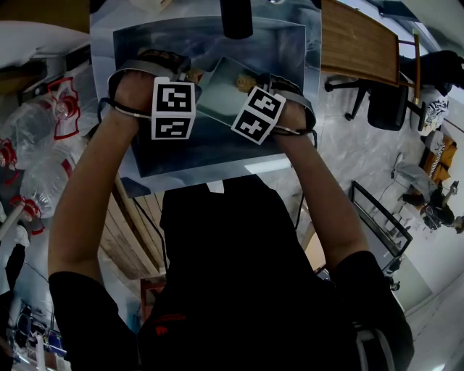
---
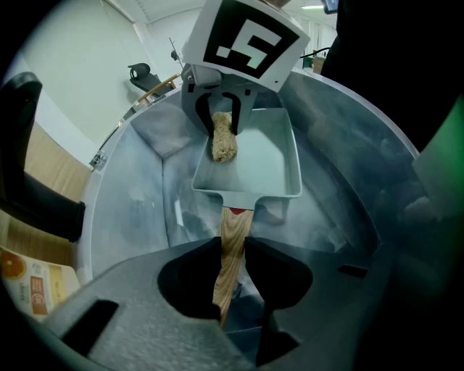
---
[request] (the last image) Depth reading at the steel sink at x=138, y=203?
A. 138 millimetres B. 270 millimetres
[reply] A.
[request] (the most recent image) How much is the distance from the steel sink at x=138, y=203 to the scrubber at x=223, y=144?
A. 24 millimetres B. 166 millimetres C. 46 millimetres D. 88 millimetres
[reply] B.
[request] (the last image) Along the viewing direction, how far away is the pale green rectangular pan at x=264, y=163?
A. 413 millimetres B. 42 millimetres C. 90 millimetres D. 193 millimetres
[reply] D.
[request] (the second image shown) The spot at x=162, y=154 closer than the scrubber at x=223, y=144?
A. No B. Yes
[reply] A.
